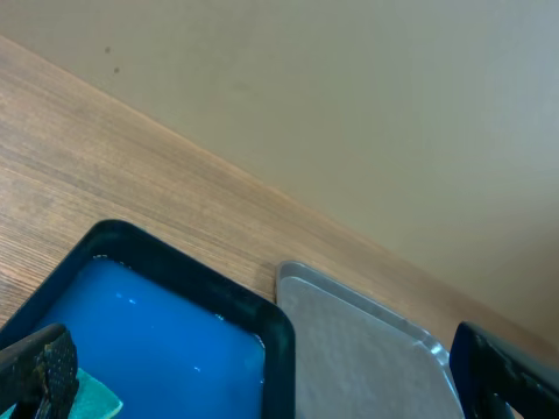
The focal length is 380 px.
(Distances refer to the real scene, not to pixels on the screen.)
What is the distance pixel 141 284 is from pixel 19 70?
1.125 feet

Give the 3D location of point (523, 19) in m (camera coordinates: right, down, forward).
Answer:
(0.339, -0.265, 0.536)

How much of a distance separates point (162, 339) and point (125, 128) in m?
0.321

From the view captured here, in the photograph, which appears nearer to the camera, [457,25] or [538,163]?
[457,25]

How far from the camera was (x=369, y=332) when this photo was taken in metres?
0.473

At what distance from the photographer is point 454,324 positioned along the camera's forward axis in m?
0.670

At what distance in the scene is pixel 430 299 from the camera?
2.247 feet

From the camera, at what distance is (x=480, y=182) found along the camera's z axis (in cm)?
67.7

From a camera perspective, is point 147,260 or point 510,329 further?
point 510,329

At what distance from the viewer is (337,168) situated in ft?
2.109

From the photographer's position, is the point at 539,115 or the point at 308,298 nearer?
the point at 308,298

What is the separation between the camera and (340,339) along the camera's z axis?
1.392 ft

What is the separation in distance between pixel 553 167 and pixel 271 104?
19.87 inches

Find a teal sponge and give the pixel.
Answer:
(98,399)

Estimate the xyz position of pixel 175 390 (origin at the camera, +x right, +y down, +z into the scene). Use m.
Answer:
(-0.073, 0.126, 0.259)

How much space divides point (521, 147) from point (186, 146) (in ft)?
1.806

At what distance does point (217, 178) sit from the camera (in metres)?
0.549

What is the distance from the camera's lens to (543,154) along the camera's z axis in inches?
25.80
